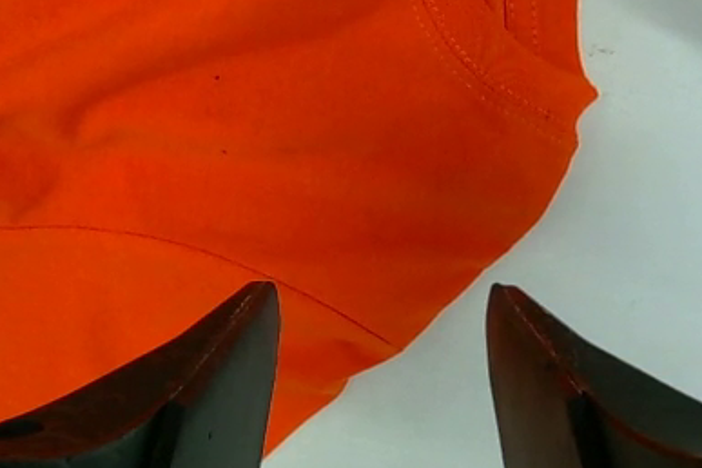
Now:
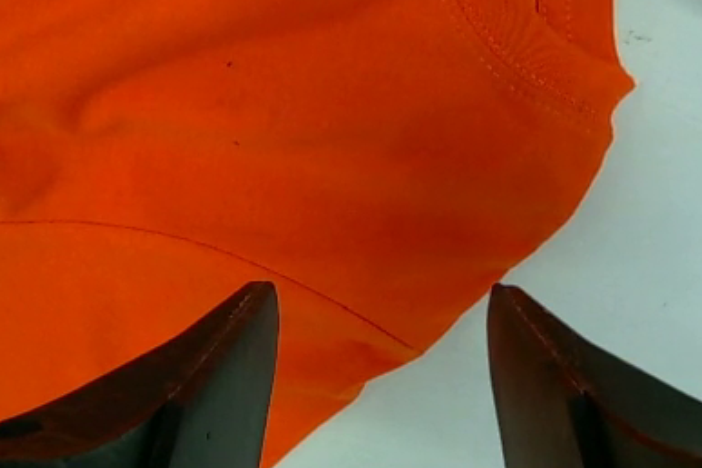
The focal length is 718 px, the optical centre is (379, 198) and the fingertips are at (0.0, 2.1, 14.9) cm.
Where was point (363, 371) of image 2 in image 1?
[346, 368]
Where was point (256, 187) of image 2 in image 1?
[244, 193]
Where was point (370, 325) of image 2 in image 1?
[353, 324]
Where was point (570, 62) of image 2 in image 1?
[537, 74]
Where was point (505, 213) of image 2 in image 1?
[478, 215]
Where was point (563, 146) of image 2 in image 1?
[531, 152]
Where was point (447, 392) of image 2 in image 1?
[425, 388]
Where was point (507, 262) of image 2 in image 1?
[481, 262]
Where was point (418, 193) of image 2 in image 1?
[397, 197]
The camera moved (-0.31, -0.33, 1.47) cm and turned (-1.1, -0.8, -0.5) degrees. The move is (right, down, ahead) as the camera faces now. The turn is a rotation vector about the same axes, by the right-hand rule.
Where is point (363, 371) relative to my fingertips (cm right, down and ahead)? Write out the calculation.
In image 1: (346, 368)
Lens distortion: small
Corrected for the turn = (346, 368) rotated by (1.1, 0.8, 0.5) degrees = (355, 353)
Disparity in y = 353 - 371 = -18 px
Pixels from centre = 353 - 198 = 155 px
Depth = (focal length * move down - pixels from centre * move ahead) / disparity = (718 * (-0.33) - 155 * 1.47) / (-18) = (-236.94 - 227.85) / (-18) = -464.79 / (-18) = 25.8 cm
Right of the camera = (x - centre x) * depth / focal length = (363 - 379) * 25.8 / 718 = -0.6 cm
Down from the camera = (y - centre y) * depth / focal length = (371 - 198) * 25.8 / 718 = 6.2 cm
From the fingertips = (right, down, depth) - fingertips = (-0.6, 6.2, 25.8) - (0.0, 2.1, 14.9) = (-0.6, 4.1, 10.9) cm
Between the fingers? no
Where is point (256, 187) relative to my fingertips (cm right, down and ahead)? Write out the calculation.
In image 1: (244, 193)
Lens distortion: small
Corrected for the turn = (244, 193) rotated by (1.1, 0.8, 0.5) degrees = (254, 178)
Disparity in y = 178 - 187 = -9 px, too small to triangulate
Depth ~ 23.0 cm
Right of the camera = (x - centre x) * depth / focal length = (256 - 379) * 23.0 / 718 = -3.9 cm
Down from the camera = (y - centre y) * depth / focal length = (187 - 198) * 23.0 / 718 = -0.4 cm
From the fingertips = (right, down, depth) - fingertips = (-3.9, -0.4, 23.0) - (0.0, 2.1, 14.9) = (-3.9, -2.5, 8.1) cm
Between the fingers? no
